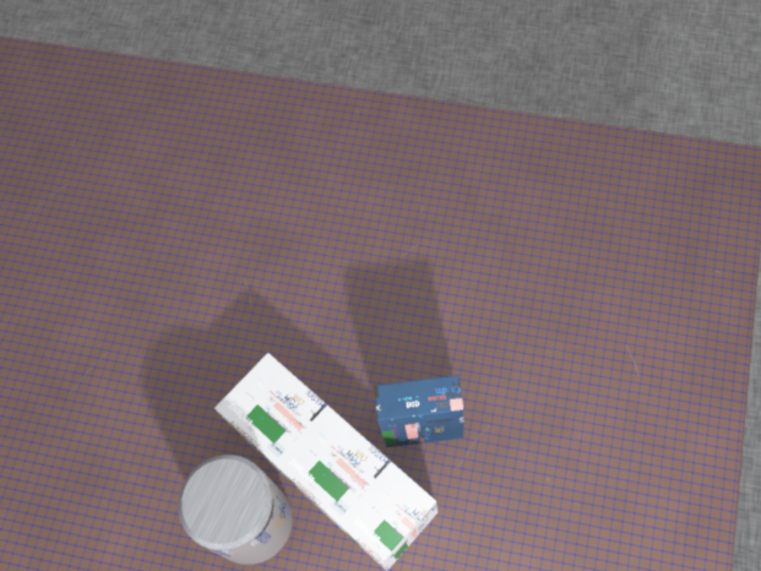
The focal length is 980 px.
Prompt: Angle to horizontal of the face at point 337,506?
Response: 0 deg

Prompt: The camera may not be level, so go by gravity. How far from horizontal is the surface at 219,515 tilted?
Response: 0 deg

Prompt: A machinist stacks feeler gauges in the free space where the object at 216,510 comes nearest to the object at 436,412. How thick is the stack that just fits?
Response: 10 cm

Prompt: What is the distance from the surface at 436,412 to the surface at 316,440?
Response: 11 cm

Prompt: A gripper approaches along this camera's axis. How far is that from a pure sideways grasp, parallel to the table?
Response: 67 deg

